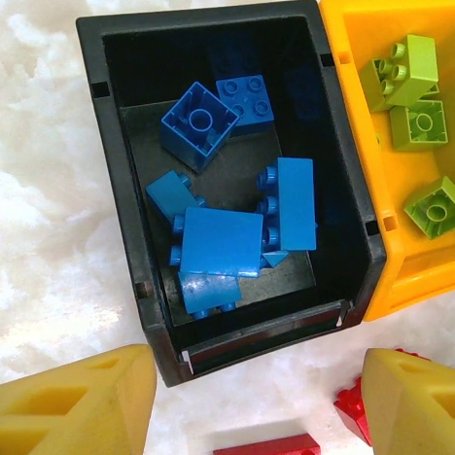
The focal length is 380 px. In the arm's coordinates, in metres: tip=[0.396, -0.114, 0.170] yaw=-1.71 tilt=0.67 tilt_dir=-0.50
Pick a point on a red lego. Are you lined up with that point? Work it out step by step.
Red lego: pixel (350, 405)
Going straight down, the gripper lands at: (197, 322)
Offset right in the image ≈ 0.097 m
Offset up in the image ≈ -0.052 m
Image right, in the arm's axes = (cos(yaw), sin(yaw)) = (cos(-1.71), sin(-1.71)) = (-0.139, -0.990)
Image up, in the arm's axes = (-sin(yaw), cos(yaw)) = (0.990, -0.139)
Move = offset right × image right + offset up × image up = 0.097 × (-0.139, -0.990) + (-0.052) × (0.990, -0.139) = (-0.065, -0.089) m
Target = tip + move = (0.396, -0.114) + (-0.065, -0.089) = (0.331, -0.203) m
Distance to move = √((-0.065)² + (-0.089)²) = 0.110 m
Lined up (within 0.02 m)? 0.110 ≥ 0.02, so no
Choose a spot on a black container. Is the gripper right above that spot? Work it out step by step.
Black container: pixel (144, 57)
Going straight down, the gripper lands at: (197, 322)
Offset right in the image ≈ -0.036 m
Offset up in the image ≈ 0.135 m
Image right, in the arm's axes = (cos(yaw), sin(yaw)) = (cos(-1.71), sin(-1.71)) = (-0.139, -0.990)
Image up, in the arm's axes = (-sin(yaw), cos(yaw)) = (0.990, -0.139)
Move = offset right × image right + offset up × image up = -0.036 × (-0.139, -0.990) + 0.135 × (0.990, -0.139) = (0.139, 0.017) m
Target = tip + move = (0.396, -0.114) + (0.139, 0.017) = (0.535, -0.097) m
Distance to move = √(0.139² + 0.017²) = 0.140 m
Lined up (within 0.02 m)? 0.140 ≥ 0.02, so no
